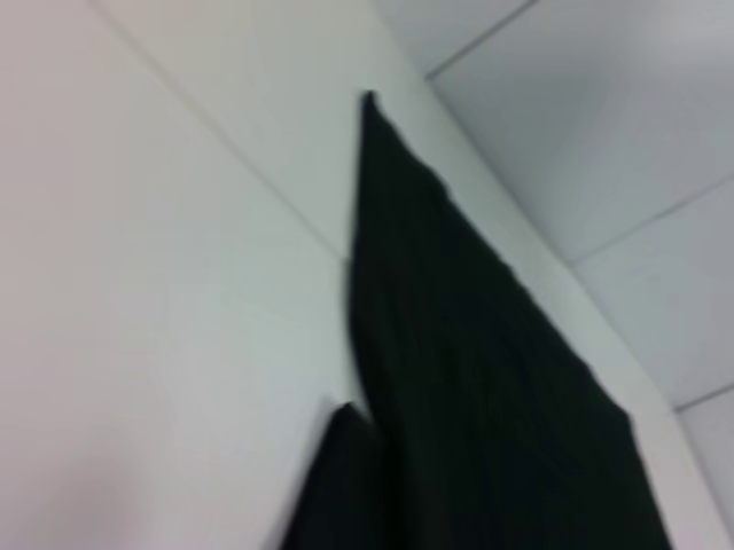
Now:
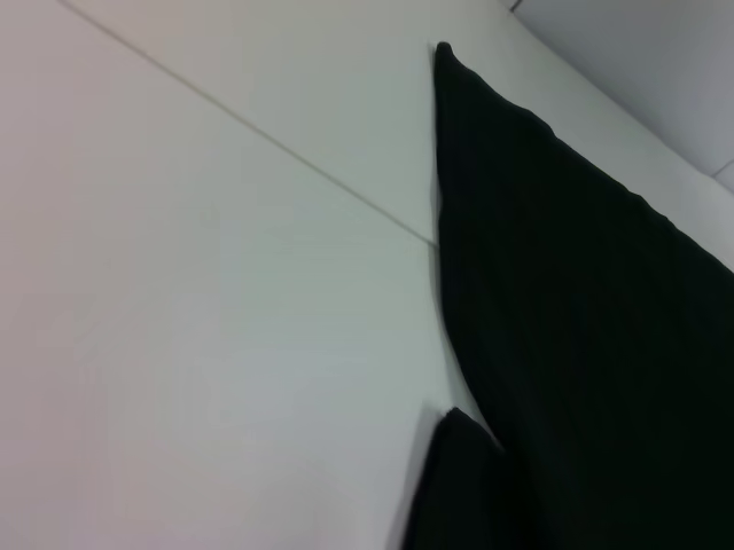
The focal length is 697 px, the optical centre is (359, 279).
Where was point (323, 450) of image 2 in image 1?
[238, 412]
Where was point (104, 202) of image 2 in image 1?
[74, 148]
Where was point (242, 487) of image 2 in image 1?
[169, 426]
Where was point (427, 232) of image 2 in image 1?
[341, 248]
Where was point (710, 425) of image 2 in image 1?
[542, 467]
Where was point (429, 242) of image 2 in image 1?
[341, 257]
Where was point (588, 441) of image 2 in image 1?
[449, 456]
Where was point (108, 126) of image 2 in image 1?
[83, 81]
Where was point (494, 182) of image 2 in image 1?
[400, 222]
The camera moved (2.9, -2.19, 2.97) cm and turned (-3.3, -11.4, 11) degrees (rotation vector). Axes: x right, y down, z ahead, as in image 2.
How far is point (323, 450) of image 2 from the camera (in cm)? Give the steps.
Match in image 1: (238, 412)
Lens distortion: small
With the camera's turn undone = (238, 412) rotated by (3.3, 11.4, -11) degrees = (401, 377)
Disparity in x = 401 - 323 = 78 px
Pixels from centre = 401 - 359 = 42 px
Depth = (focal length · move right - pixels from centre · move ahead) / disparity = (697 · 2.9 - 42 · 2.97) / 78 = (2021.3 - 124.74) / 78 = 1896.56 / 78 = 24.3 cm
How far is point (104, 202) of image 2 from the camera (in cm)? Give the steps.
Match in image 1: (74, 148)
Lens distortion: small
With the camera's turn undone = (74, 148) rotated by (3.3, 11.4, -11) degrees = (201, 157)
Disparity in x = 201 - 104 = 97 px
Pixels from centre = 201 - 359 = -158 px
Depth = (focal length · move right - pixels from centre · move ahead) / disparity = (697 · 2.9 - (-158) · 2.97) / 97 = (2021.3 - (-469.26)) / 97 = 2490.56 / 97 = 25.7 cm
